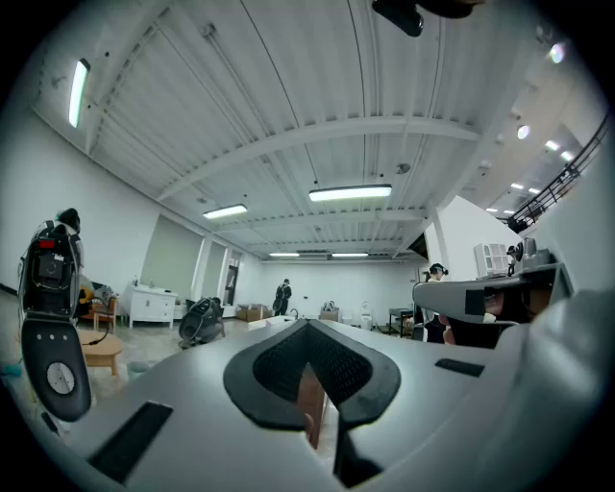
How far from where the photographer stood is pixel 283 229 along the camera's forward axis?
4.102m

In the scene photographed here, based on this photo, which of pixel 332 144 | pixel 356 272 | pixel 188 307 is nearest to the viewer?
pixel 332 144

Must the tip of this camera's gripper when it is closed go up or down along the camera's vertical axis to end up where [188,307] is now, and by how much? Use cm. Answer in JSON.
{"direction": "down", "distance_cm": 148.3}

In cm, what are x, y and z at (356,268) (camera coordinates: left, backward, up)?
(-198.3, -558.3, -89.6)

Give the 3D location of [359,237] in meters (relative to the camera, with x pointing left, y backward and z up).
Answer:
(-1.622, -4.241, 0.256)

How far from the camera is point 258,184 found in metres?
2.365

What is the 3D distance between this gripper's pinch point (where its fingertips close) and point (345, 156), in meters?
2.105

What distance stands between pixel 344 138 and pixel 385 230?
2.850m

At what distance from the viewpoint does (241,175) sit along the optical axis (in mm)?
2148

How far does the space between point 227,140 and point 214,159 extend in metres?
0.414

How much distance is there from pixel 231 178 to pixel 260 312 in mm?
4349

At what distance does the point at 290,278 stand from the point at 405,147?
571.1cm

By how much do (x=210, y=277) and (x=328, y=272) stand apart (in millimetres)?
4307

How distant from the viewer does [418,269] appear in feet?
16.293

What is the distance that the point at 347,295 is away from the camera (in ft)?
17.614

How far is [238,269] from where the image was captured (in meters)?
5.473

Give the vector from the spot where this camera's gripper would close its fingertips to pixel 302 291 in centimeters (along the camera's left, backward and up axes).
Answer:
(18.0, -568.8, -181.9)

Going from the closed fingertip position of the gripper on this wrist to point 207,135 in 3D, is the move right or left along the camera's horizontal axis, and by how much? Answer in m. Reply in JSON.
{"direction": "left", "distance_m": 1.302}

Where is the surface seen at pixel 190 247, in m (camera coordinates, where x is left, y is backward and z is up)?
(3.314, -3.515, -0.035)

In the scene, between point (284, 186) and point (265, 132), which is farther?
point (284, 186)

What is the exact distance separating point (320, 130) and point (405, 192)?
1.913m

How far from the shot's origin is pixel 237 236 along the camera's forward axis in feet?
16.149

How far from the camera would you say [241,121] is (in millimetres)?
1283

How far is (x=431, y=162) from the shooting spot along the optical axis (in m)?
1.507

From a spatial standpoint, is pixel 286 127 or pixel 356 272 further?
pixel 356 272

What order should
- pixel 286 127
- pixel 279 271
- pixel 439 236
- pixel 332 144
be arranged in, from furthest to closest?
pixel 279 271 > pixel 439 236 > pixel 332 144 > pixel 286 127
